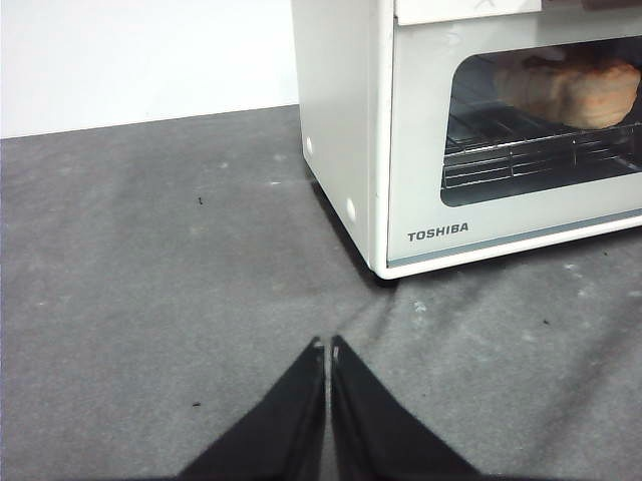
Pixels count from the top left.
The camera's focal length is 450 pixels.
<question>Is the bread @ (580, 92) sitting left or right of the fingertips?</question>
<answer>right</answer>
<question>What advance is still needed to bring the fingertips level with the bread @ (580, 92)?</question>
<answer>around 20.6 centimetres</answer>
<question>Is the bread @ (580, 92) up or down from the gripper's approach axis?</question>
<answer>up</answer>
